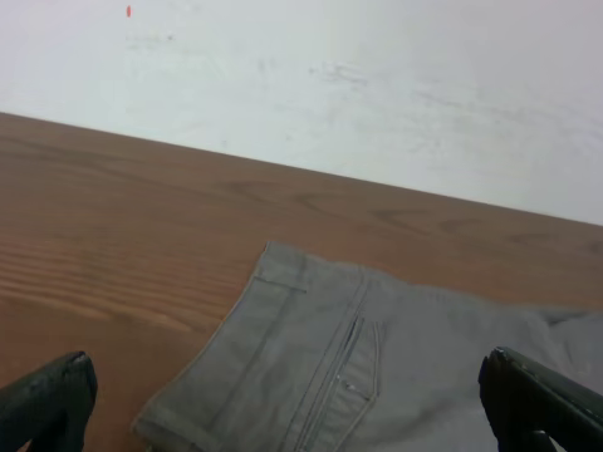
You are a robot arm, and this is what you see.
Estimate the distance from the camera to the stitched pocket near (x=356, y=364). Answer: ~0.321 metres.
Estimate the distance from the camera to the white wall near (x=388, y=75). Answer: ~0.549 metres.
In three-dimensional space, how far apart are pixel (x=33, y=152) and the white wall near (x=388, y=75)? Answer: ~0.461 metres.
What's the depth to pixel (x=320, y=274)? Answer: ~0.408 metres.
What distance is pixel (x=295, y=117) from the camera at? Answer: ~0.573 metres.
